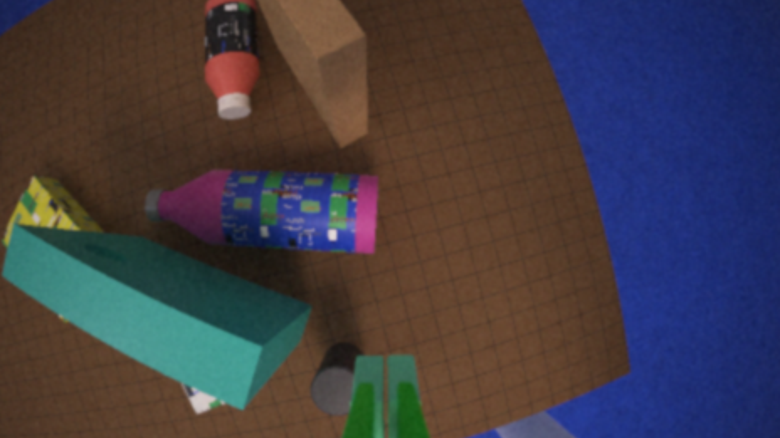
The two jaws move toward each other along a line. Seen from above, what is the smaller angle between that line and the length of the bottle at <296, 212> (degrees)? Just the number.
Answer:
4
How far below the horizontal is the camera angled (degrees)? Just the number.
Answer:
84
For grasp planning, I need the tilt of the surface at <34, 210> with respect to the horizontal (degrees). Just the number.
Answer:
0
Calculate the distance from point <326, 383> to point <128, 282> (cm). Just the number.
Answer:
15.3
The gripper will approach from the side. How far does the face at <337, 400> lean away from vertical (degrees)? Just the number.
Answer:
90
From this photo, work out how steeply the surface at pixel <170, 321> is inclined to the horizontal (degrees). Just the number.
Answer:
0
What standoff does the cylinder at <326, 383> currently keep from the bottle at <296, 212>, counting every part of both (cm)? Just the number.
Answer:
8.3
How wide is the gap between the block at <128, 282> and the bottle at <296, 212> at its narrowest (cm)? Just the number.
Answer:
2.2
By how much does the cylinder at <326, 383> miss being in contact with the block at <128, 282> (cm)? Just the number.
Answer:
2.6
